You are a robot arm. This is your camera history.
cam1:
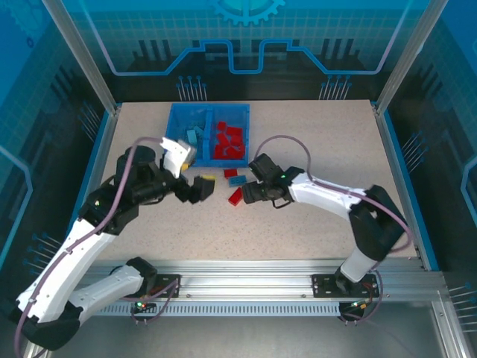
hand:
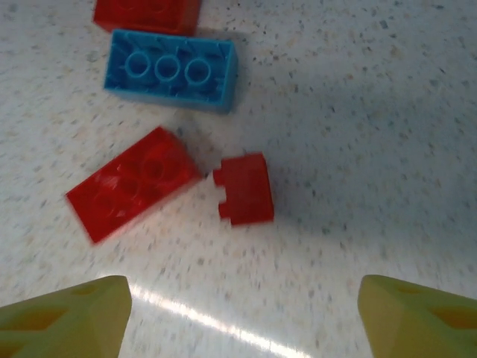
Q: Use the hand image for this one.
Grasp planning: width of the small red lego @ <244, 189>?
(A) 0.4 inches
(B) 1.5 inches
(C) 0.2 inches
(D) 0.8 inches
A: D
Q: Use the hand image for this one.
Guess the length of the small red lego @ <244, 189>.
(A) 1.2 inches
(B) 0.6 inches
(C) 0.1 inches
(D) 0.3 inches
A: A
